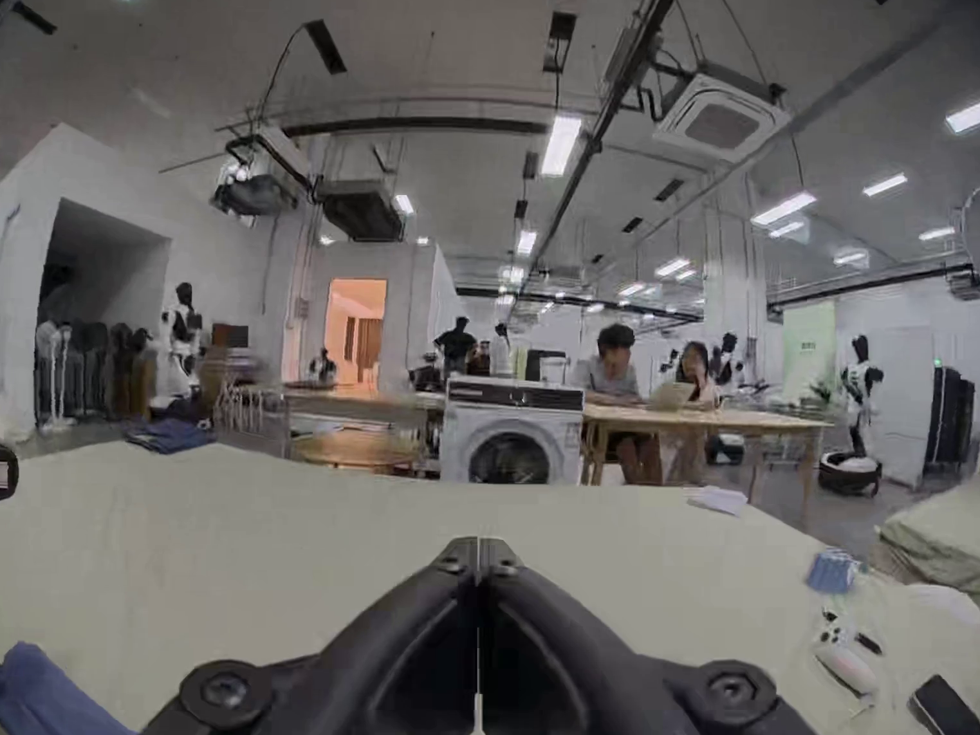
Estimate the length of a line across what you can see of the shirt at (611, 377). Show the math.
True size ≈ 44.5 cm
Edge pixels: (573, 368), (637, 383)
Size in pixels = sqrt((637 - 573)^2 + (383 - 368)^2) = 66 px
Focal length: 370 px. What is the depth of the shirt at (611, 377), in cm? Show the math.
Depth = focal length * true size / size in pixels = 370 * 44.5 / 66 = 249.5 cm
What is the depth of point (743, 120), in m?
2.100
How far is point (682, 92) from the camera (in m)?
2.094
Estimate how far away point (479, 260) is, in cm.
776.6
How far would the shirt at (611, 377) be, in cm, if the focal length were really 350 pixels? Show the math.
Depth = focal length * true size / size in pixels = 350 * 44.5 / 66 = 236.0 cm
